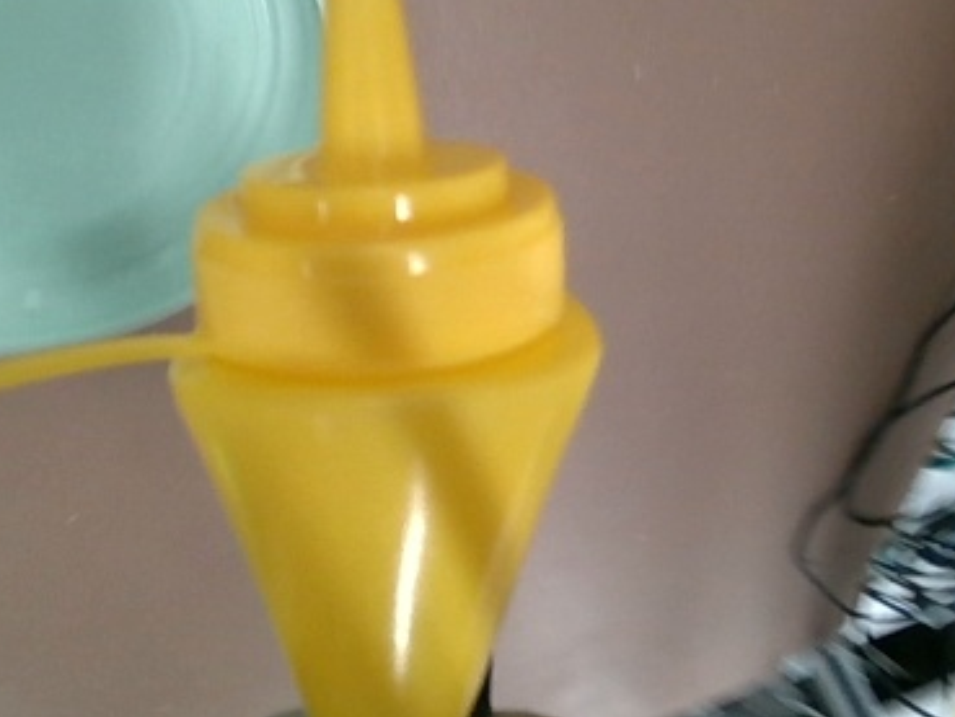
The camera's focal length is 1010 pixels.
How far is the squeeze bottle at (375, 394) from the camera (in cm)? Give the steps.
Real span ≈ 4.1 cm
Opposite edges: (201, 337), (558, 454)
Span in pixels = sqrt((558 - 201)^2 + (454 - 337)^2) = 376 px
Depth = focal length * real span / span in pixels = 1010 * 4.1 / 376 = 11.0 cm
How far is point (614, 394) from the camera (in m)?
0.540
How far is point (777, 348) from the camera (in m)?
0.562
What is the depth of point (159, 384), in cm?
41.6
